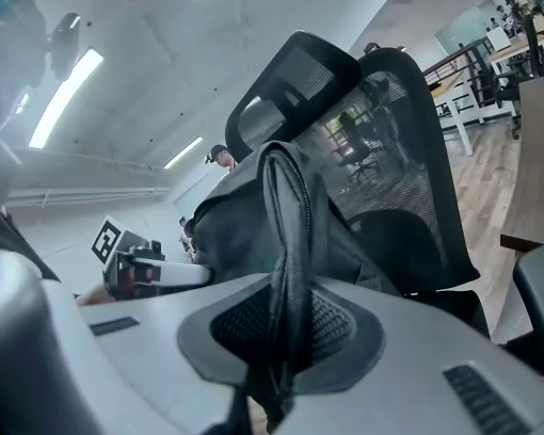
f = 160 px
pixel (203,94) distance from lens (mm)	3007
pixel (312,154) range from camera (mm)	351
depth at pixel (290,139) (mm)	369
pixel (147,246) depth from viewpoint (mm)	244
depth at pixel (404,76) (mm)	149
